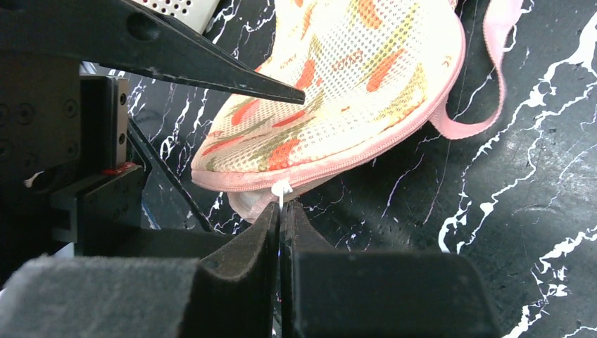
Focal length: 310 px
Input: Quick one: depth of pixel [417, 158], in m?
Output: It's roughly 0.212 meters from the lens.
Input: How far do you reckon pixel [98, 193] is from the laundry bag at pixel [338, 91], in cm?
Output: roughly 12.4 centimeters
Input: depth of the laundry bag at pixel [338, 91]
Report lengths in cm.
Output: Depth: 16.3 centimeters.
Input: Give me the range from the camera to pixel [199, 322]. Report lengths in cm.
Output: 3.9 centimeters, roughly.
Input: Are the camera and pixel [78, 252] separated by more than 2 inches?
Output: Yes
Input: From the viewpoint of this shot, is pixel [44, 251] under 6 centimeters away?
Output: No
